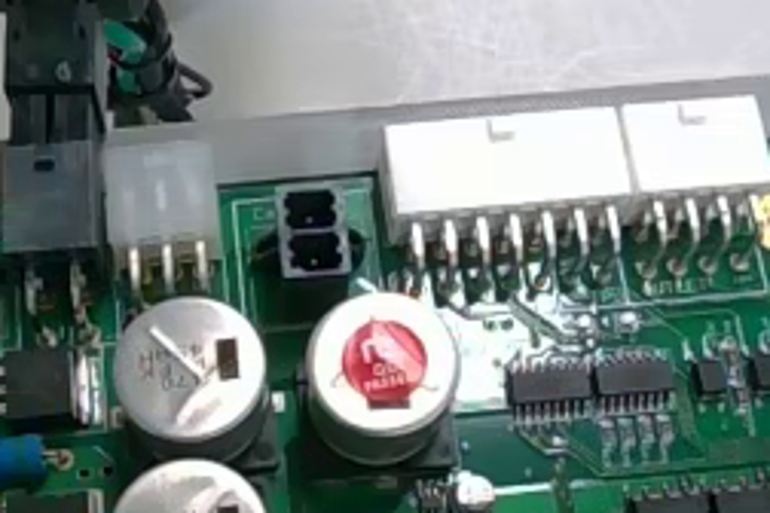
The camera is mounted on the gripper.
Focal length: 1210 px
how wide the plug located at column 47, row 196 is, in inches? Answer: 0.5
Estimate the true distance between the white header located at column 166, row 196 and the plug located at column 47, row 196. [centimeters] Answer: 1.5
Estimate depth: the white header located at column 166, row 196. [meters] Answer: 0.152
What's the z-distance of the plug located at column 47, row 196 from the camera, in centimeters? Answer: 14.8
